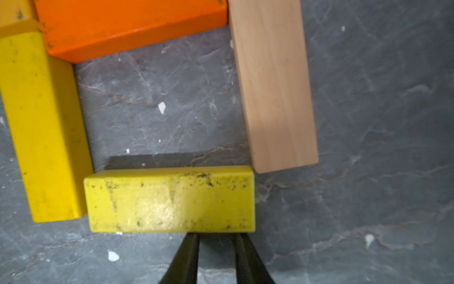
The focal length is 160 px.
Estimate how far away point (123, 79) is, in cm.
9.1
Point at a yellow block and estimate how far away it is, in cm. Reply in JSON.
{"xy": [169, 199], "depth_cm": 7.8}
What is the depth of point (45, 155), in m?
0.086
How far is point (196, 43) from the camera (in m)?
0.086
